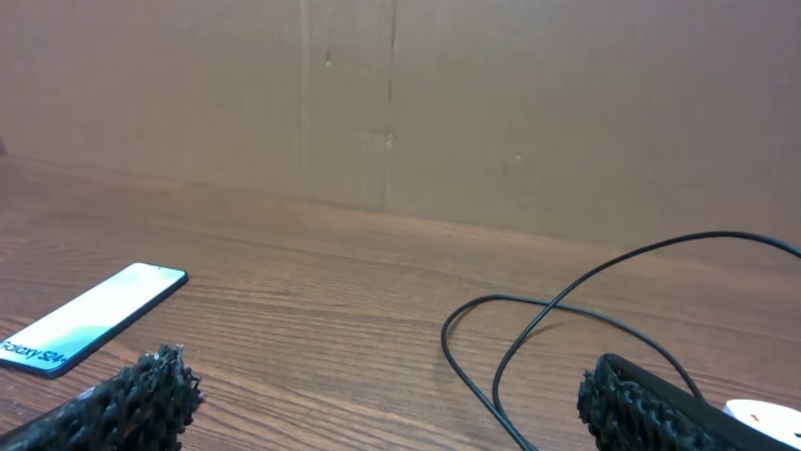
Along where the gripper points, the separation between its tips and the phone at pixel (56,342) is 20.1 cm.
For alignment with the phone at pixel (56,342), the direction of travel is left.
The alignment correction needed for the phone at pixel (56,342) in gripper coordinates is 29.7 cm to the left and 16.8 cm down.
